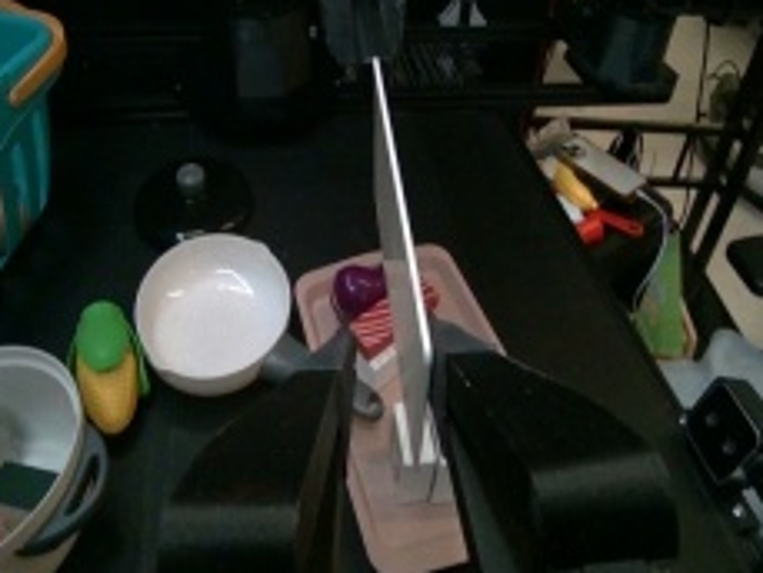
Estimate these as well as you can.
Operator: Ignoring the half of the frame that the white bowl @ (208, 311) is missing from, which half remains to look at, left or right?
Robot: left
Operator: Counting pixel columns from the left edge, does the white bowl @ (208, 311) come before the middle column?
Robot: yes
